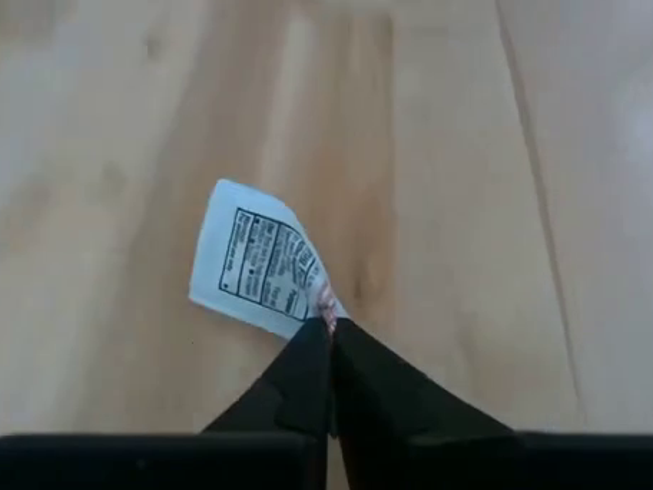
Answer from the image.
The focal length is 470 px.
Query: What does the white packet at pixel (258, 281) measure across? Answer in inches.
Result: 1.4 inches
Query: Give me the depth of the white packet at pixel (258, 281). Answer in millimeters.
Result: 121 millimeters
